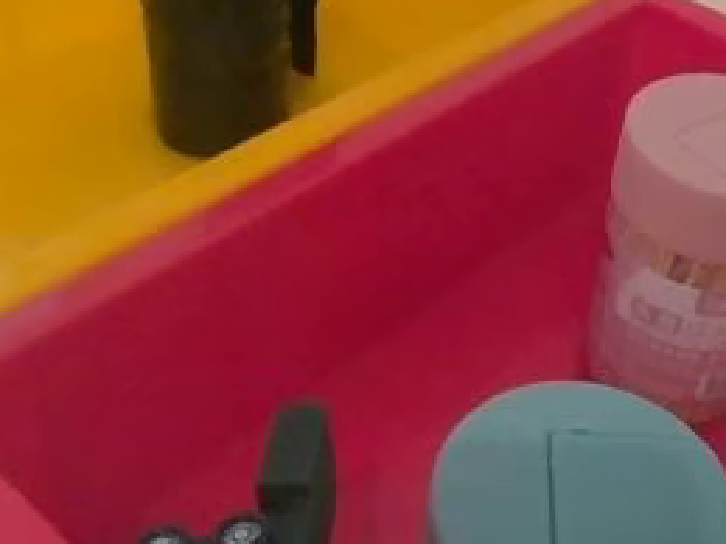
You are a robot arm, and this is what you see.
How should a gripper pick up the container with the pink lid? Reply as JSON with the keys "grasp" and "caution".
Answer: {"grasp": "close the jaws around the sides from above", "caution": "use gentle force and avoid bumping the bin wall or the neighbouring item"}
Please tell me the depth of pixel (65, 287) as seen from the camera. Report lengths in inches. Round it.
Answer: 9 inches.
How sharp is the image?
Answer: Rather soft and slightly blurry
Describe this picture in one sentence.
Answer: A red bin holds a clear container with a pink lid and another item with a round blue-green lid, next to a yellow bin with a dark cylindrical object in it, while a dark gripper part shows at the bottom edge.
Let me know the depth of the point at (581, 531). Report lengths in inches. Round it.
Answer: 6 inches.
What's the z-distance of pixel (382, 351) from the camera, in inches? Round it.
Answer: 12 inches.
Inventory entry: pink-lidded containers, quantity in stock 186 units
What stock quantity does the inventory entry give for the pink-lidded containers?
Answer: 186 units
